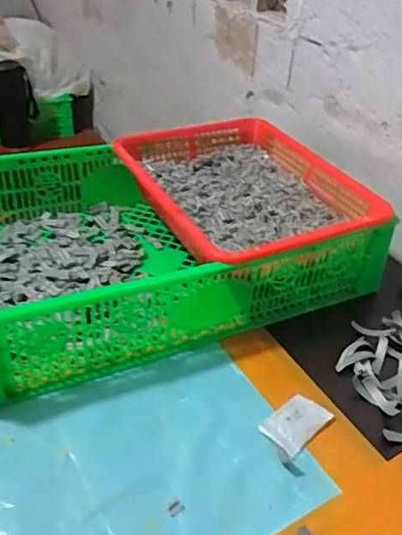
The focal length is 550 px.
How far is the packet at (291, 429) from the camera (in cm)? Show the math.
Endpoints: (281, 462), (331, 412)
Actual size ≈ 6.2 cm
Size in the image = √((331 − 281)² + (462 − 412)²) = 71 px
Depth = focal length × actual size ÷ size in the image = 550 × 6.2 ÷ 71 = 48.0 cm
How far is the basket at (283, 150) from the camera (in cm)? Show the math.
Endpoints: (112, 143), (394, 217)
Actual size ≈ 35.4 cm
Size in the image = √((394 − 112)² + (217 − 143)²) = 292 px
Depth = focal length × actual size ÷ size in the image = 550 × 35.4 ÷ 292 = 66.7 cm
